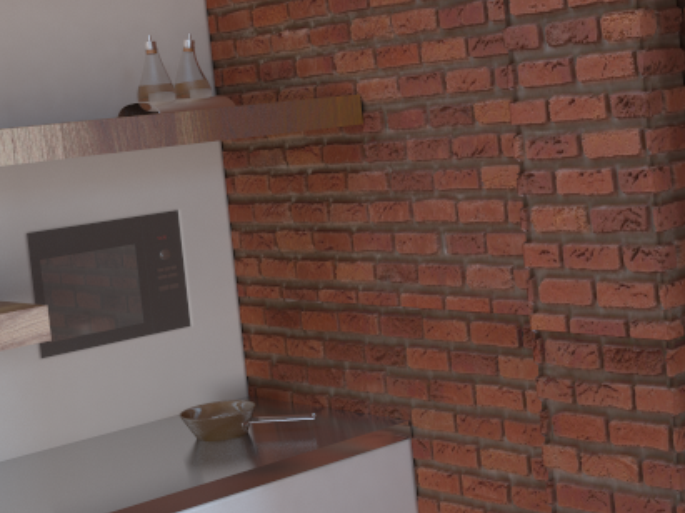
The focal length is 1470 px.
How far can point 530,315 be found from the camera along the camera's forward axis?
3198 millimetres

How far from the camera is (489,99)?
340cm

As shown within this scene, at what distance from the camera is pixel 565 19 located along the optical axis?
2999 mm

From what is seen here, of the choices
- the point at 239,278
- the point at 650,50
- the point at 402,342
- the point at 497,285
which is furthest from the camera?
the point at 239,278

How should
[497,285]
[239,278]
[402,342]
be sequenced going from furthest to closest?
[239,278] → [402,342] → [497,285]

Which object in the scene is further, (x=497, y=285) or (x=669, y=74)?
(x=497, y=285)

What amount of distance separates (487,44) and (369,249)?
70 centimetres

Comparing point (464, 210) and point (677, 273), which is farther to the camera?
point (464, 210)

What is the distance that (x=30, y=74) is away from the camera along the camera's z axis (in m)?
3.91

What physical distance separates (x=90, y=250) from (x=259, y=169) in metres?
0.51

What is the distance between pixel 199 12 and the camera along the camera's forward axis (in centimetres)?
422

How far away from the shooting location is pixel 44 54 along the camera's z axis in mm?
3931

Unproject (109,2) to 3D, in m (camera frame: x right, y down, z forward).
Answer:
(-0.63, -0.69, 4.04)

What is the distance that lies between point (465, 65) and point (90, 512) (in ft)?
4.31

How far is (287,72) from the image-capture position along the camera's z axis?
3982 millimetres

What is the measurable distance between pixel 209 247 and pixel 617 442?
1593 mm

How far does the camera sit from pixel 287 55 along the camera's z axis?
3.99 m

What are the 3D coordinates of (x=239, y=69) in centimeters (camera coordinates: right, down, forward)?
(-29, -53, 416)

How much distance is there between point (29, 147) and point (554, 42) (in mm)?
1136

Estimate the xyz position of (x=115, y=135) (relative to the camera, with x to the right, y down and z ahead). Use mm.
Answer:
(-499, -271, 3319)

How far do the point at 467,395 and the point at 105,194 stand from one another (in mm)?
1161

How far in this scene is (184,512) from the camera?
3.39 metres
